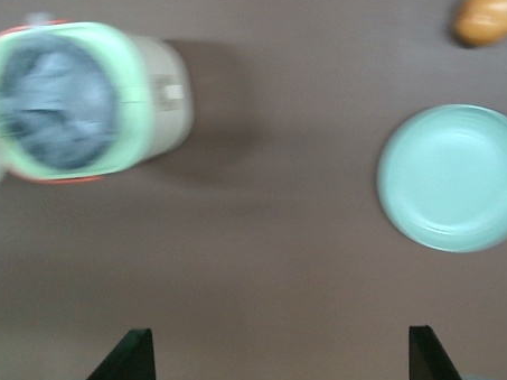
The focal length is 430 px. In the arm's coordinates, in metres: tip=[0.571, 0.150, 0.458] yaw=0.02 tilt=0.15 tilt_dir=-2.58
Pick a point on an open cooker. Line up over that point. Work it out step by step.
Open cooker: at (73, 100)
Going straight down, the gripper lands at: (349, 144)
Offset right in the picture ≈ -0.275 m
Offset up in the picture ≈ 0.072 m
Picture right, in the arm's axes = (cos(yaw), sin(yaw)) = (cos(0.02), sin(0.02)) = (1.000, 0.020)
Picture up, in the arm's axes = (-sin(yaw), cos(yaw)) = (-0.020, 1.000)
Move = offset right × picture right + offset up × picture up = -0.275 × (1.000, 0.020) + 0.072 × (-0.020, 1.000) = (-0.276, 0.066) m
New position = tip + move = (0.571, 0.150) + (-0.276, 0.066) = (0.295, 0.216) m
Distance to move = √((-0.276)² + 0.066²) = 0.284 m
Lined up to begin with (within 0.02 m)? 0.284 ≥ 0.02, so no
